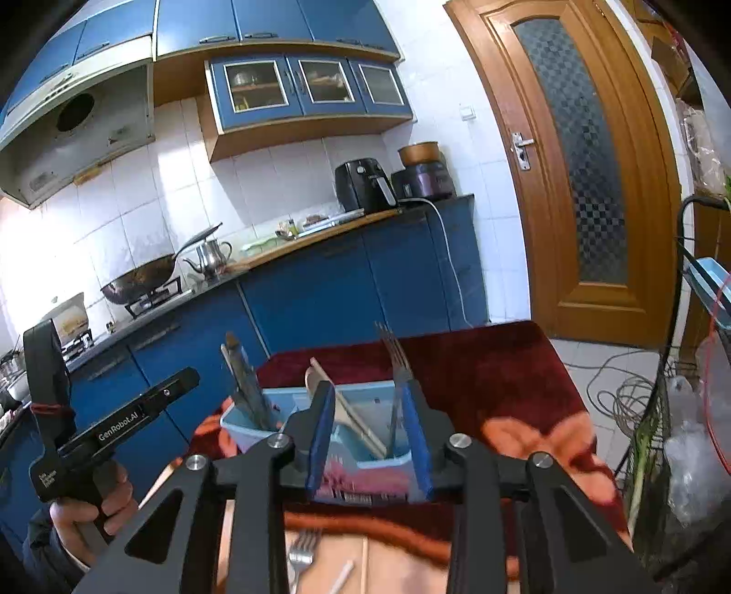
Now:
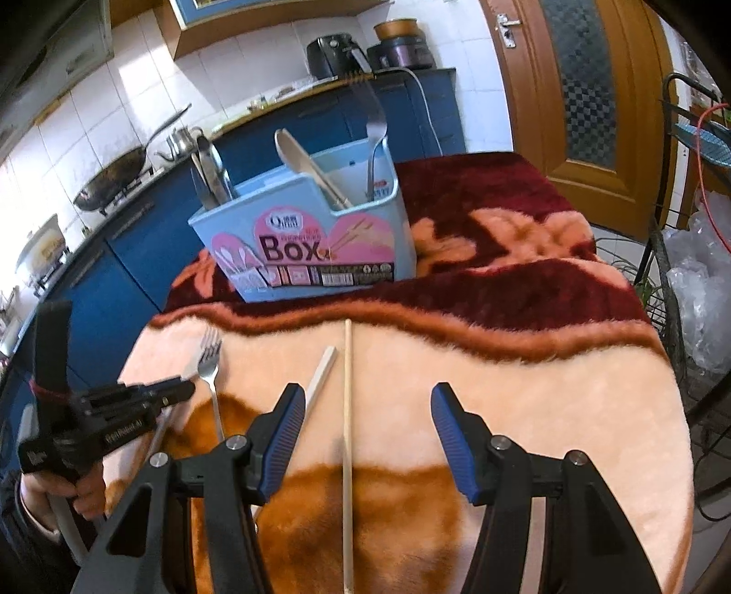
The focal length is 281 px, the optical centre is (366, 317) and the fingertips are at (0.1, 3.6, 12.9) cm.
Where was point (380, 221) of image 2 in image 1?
[398, 473]
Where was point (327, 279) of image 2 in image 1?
[348, 498]
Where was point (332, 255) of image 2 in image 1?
[355, 488]
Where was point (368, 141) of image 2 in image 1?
[394, 386]
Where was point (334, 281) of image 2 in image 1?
[354, 500]
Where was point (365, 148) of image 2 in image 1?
[390, 393]
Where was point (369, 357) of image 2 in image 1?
[382, 571]
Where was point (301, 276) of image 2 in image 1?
[326, 492]
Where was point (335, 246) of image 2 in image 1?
[358, 484]
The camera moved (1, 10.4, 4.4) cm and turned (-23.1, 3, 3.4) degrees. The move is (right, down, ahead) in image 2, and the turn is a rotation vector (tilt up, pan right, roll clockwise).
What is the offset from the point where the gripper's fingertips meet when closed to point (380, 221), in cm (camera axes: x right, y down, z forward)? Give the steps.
Same point in image 1: (398, 473)
Lens distortion: too large to triangulate
Depth: about 19.3 cm
Right of the camera: about 1.0 cm
Down from the camera: about -6.8 cm
From the fingertips = (right, down, depth) - fingertips = (1.0, -6.8, 19.3) - (0.1, 3.6, 12.9) = (0.9, -10.4, 6.4) cm
Between the fingers? no
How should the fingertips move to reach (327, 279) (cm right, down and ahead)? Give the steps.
Same point in image 1: (348, 498)
Lens distortion: too large to triangulate
Depth: about 23.6 cm
Right of the camera = (x - centre x) * depth / focal length = (327 - 366) * 23.6 / 281 = -3.3 cm
Down from the camera = (y - centre y) * depth / focal length = (279 - 317) * 23.6 / 281 = -3.2 cm
From the fingertips = (right, down, depth) - fingertips = (-3.3, -3.2, 23.6) - (0.1, 3.6, 12.9) = (-3.4, -6.8, 10.7) cm
Between the fingers? no
